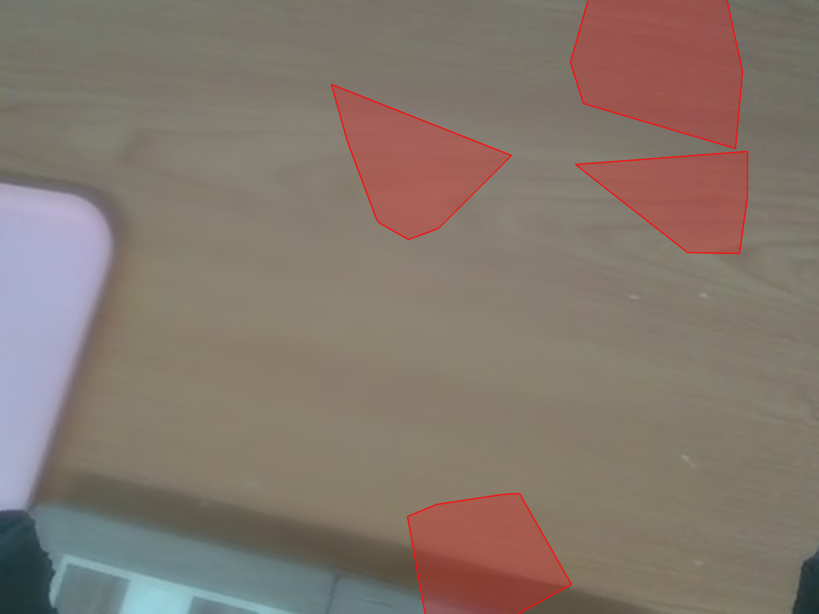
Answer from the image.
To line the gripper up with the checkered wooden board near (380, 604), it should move 2 cm left and 19 cm down.
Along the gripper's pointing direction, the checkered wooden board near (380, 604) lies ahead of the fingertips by 17 cm.
